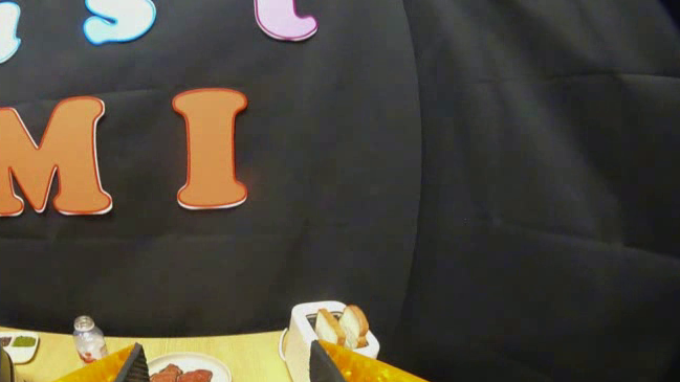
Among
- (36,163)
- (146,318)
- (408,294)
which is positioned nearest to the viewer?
(36,163)

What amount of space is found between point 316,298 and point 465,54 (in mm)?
830

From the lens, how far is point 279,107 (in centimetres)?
75.6

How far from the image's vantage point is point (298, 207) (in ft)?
2.676

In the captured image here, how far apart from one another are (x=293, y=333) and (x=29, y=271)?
0.697 m

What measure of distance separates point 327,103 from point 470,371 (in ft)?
2.748

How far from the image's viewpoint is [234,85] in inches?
27.76

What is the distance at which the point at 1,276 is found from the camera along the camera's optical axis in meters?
0.512

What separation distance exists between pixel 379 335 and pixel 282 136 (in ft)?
2.436

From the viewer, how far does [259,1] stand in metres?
0.691

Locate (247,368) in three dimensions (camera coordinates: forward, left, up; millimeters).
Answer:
(617, 169, -442)

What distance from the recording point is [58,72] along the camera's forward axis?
1.702 feet

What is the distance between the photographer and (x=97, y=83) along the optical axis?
0.570 meters

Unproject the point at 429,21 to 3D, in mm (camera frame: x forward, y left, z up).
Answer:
(823, -301, 529)

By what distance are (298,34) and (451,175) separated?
54.0 cm

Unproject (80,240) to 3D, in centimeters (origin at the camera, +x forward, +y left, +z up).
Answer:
(60.7, 60.3, -13.6)

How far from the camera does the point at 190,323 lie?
2.482 ft

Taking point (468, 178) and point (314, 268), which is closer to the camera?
point (468, 178)

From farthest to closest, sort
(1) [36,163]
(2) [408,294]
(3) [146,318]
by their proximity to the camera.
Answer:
1. (2) [408,294]
2. (3) [146,318]
3. (1) [36,163]

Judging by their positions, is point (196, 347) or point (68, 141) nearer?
point (68, 141)

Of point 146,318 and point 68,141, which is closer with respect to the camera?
point 68,141

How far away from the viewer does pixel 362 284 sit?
36.41 inches

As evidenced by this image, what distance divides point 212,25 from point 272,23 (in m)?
0.148
